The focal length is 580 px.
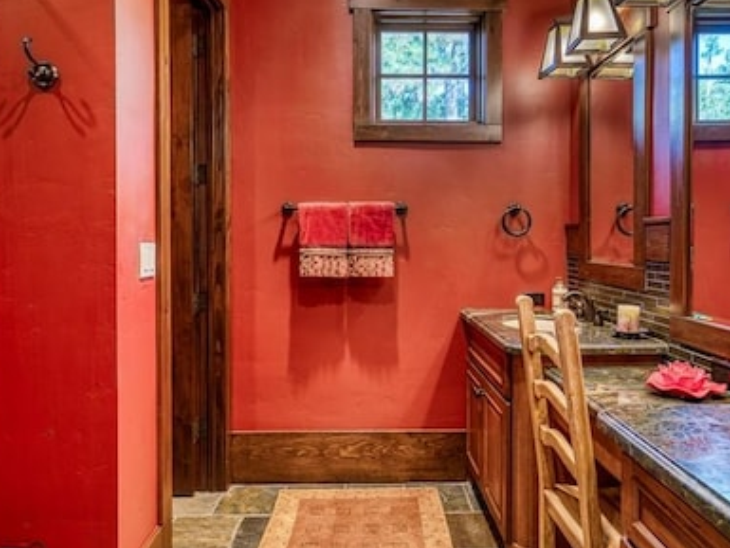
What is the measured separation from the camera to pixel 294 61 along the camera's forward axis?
114 inches

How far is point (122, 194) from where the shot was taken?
1.70 meters

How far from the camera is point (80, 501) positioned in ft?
5.66

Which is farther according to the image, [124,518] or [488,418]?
[488,418]

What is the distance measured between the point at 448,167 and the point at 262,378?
4.67 feet

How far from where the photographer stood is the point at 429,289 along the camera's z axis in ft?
9.76

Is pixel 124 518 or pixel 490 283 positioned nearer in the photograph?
pixel 124 518

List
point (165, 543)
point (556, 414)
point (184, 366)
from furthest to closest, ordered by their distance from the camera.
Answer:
point (184, 366), point (165, 543), point (556, 414)

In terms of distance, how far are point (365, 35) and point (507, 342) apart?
1.73 metres

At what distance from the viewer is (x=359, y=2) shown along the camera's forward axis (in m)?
2.84

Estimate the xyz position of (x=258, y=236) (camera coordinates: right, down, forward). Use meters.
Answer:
(-0.53, -0.20, 2.96)

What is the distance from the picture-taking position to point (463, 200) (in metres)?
2.94

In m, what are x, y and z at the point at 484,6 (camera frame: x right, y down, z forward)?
(0.61, -1.36, 2.84)

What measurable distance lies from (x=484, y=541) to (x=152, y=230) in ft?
5.77

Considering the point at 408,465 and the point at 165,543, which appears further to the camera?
the point at 408,465

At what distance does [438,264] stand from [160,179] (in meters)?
1.49

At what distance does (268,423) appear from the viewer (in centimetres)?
301

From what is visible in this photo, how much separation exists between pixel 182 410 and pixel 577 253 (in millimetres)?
2053

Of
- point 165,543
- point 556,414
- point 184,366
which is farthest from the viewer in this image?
point 184,366

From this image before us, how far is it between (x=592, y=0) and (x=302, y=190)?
1565mm

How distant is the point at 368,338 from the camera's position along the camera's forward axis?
299cm

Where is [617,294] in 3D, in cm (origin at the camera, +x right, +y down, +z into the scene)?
(105, 8, 237)

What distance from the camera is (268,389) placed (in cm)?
300
